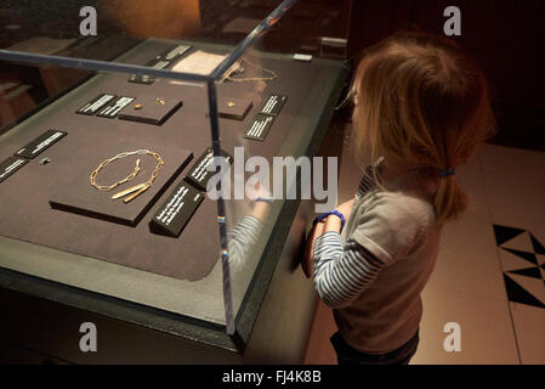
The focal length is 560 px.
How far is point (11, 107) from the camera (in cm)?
133.9
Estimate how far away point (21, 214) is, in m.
1.048
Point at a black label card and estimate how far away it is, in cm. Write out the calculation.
Pixel: (176, 210)
Endpoints: (158, 232), (193, 189)
Size in pixels = sqrt((193 - 158)**2 + (232 - 189)**2) = 55 px
Real size ~ 10.1 cm
Distance = focal length * real size / size in pixels = 560 * 10.1 / 55 = 102.8 cm
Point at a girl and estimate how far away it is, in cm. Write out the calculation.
Pixel: (398, 191)
Endpoints: (355, 361), (437, 38)
Size in pixels = sqrt((437 - 355)**2 + (361 - 38)**2) = 333 px
Real size ~ 48.5 cm
Distance = focal length * real size / size in pixels = 560 * 48.5 / 333 = 81.6 cm
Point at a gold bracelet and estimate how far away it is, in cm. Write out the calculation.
Pixel: (130, 176)
Endpoints: (92, 186), (164, 163)
Size in pixels = sqrt((164 - 92)**2 + (186 - 163)**2) = 76 px
Real size ~ 14.2 cm
Distance = focal length * real size / size in pixels = 560 * 14.2 / 76 = 104.6 cm
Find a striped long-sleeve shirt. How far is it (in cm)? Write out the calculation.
Pixel: (379, 265)
Endpoints: (358, 349), (402, 178)
Size in pixels = sqrt((402 - 358)**2 + (349 - 178)**2) = 177 px
Real size ~ 27.2 cm
Distance = focal length * real size / size in pixels = 560 * 27.2 / 177 = 86.1 cm
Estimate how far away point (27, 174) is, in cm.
115.5
